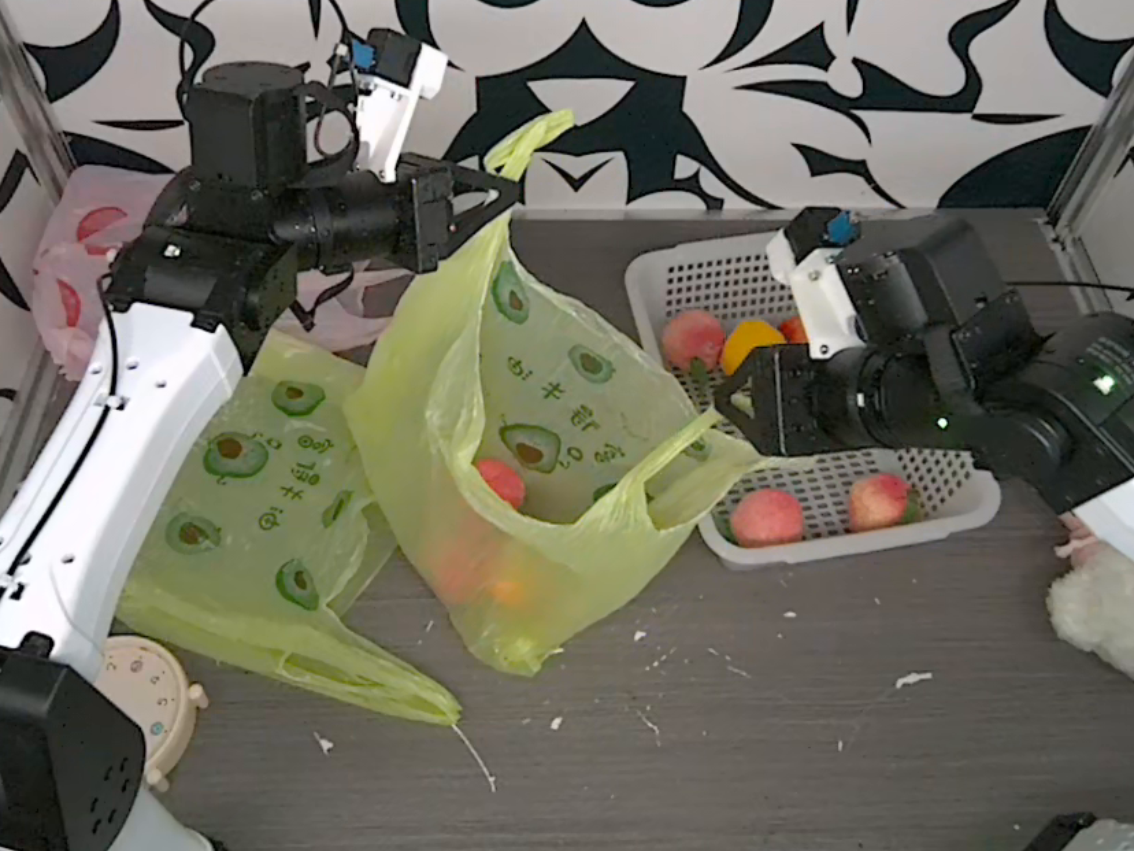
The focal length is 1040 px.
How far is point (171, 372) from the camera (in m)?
0.508
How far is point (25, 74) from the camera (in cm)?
109.5
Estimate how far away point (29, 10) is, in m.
1.048
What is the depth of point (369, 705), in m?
0.861
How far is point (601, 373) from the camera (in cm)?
77.1
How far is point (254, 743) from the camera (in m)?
0.850
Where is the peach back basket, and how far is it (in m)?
(879, 499), 0.925 m
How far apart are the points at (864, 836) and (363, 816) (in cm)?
39.2
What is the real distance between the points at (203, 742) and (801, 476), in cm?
58.4
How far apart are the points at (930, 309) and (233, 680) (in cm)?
66.1
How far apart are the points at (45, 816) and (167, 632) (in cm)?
47.9
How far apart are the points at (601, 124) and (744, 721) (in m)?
0.638
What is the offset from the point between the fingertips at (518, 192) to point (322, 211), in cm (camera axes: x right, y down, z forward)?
-11.7, 2.3, -9.3
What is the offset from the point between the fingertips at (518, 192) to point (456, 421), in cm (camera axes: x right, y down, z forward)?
-4.4, 16.1, 2.2
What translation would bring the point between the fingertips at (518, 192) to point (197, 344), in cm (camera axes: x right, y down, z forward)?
-15.7, 10.1, -20.3
